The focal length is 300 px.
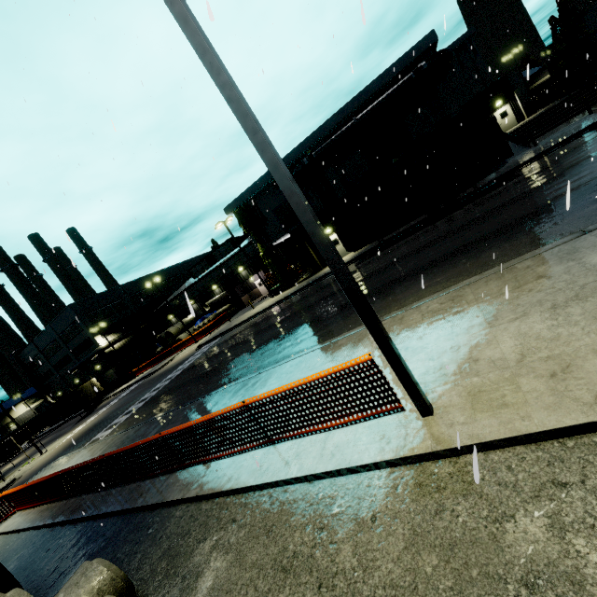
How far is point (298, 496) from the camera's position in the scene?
472cm

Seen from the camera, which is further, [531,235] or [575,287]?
[531,235]

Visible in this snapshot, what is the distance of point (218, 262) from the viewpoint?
47.8m

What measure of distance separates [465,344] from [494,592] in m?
3.69

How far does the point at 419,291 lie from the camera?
32.8ft

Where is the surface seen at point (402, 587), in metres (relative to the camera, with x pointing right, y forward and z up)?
(1.01, 2.89, -2.80)

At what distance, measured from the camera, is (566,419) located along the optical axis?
3254 mm

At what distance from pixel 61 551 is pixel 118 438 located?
26.1 feet

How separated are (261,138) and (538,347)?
490cm

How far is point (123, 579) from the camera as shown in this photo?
462cm

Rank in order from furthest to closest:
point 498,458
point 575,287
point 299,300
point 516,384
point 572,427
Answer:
point 299,300 → point 575,287 → point 516,384 → point 498,458 → point 572,427

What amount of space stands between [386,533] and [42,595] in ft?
26.7

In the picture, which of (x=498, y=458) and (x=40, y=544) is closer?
(x=498, y=458)

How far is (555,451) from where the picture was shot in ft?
10.4

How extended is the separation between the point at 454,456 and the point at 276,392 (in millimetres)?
3049

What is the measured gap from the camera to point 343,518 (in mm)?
3926

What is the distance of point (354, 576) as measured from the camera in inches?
127

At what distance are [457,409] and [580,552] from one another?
1888 millimetres

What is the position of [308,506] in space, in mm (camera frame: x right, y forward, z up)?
(145, 4430, -3094)

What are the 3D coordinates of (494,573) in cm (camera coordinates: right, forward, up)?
(171, 260, -239)

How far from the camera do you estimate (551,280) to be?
5.72m

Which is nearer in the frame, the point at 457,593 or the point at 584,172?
the point at 457,593

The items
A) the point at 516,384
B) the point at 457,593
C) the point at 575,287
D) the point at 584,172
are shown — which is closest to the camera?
the point at 457,593
